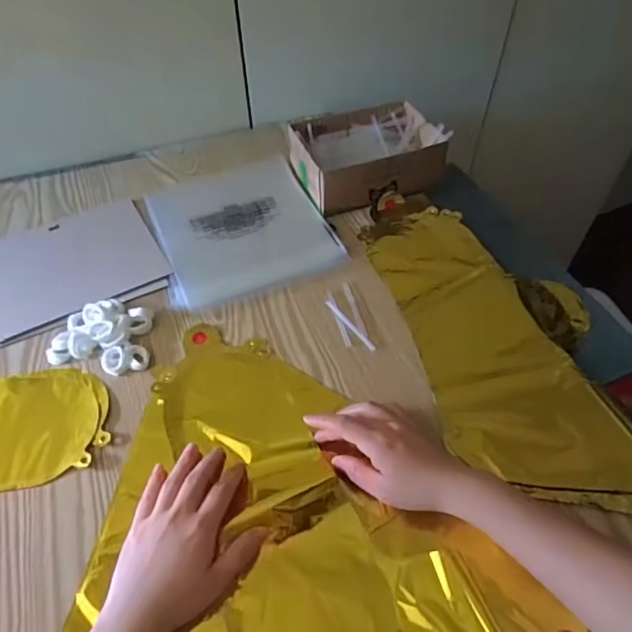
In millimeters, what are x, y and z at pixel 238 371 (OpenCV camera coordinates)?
(-79, 57, 511)

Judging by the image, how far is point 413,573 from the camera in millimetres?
388

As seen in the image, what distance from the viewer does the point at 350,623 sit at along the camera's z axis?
370 millimetres

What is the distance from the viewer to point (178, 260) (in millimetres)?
610

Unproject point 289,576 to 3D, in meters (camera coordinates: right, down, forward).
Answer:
(-0.021, 0.204, 0.389)

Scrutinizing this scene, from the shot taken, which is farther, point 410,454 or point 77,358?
point 77,358

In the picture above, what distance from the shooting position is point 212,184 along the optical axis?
720 millimetres

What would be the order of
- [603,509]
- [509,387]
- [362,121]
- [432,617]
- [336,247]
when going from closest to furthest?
[432,617] → [603,509] → [509,387] → [336,247] → [362,121]

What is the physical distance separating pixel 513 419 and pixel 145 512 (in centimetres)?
33.9

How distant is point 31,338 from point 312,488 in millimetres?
353

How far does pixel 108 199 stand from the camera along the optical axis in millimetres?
700

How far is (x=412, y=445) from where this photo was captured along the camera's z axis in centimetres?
40.6

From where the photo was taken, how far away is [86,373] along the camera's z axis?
20.16 inches

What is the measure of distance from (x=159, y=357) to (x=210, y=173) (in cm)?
33.4

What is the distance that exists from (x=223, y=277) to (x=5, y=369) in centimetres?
24.8

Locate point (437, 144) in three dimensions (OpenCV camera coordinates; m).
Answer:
(0.160, -0.224, 0.653)

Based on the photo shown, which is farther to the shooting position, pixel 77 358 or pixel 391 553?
pixel 77 358

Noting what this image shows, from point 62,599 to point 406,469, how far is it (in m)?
0.29

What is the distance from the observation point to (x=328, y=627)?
1.208 ft

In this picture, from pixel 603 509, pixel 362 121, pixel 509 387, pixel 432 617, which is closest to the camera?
pixel 432 617

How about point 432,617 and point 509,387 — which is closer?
point 432,617

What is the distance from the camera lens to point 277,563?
395 millimetres

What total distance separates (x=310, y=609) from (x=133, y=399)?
252 millimetres
